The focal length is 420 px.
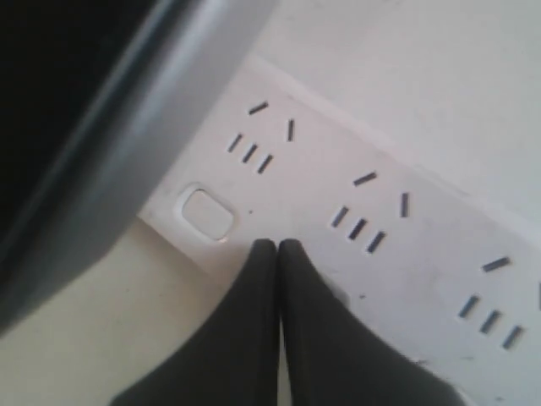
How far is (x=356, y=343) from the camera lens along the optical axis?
0.079 m

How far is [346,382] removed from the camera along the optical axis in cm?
6.6

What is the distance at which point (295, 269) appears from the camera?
10.9 cm

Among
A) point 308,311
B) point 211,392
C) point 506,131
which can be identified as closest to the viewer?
point 211,392

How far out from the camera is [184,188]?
0.160 metres

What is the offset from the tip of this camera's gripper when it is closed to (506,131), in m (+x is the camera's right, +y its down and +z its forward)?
(0.088, -0.052, 0.035)

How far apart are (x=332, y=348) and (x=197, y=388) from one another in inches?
1.05

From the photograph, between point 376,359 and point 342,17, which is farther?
point 342,17

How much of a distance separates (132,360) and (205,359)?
0.100 metres

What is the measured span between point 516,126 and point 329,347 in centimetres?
12.3

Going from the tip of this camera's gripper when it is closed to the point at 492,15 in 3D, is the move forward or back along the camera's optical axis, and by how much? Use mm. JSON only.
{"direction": "forward", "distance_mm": 46}

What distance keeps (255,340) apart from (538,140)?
0.132 m

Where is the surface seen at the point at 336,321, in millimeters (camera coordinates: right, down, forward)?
(14, 29, 87)

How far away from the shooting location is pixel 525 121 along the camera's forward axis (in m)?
0.155

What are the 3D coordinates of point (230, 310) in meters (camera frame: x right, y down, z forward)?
(-0.008, 0.027, 0.090)

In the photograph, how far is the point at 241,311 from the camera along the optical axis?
9.0cm

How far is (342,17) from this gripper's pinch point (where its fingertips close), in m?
0.121

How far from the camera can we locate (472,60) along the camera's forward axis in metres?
0.163

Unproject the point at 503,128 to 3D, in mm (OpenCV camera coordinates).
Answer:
(86, -21, 155)

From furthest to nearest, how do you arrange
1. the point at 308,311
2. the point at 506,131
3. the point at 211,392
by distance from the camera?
the point at 506,131
the point at 308,311
the point at 211,392

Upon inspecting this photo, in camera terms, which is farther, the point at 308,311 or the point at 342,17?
the point at 342,17

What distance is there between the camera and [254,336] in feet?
0.264

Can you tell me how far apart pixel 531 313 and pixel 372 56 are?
10.8 cm

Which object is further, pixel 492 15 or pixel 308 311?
pixel 492 15

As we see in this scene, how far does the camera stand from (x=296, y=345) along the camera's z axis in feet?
0.264
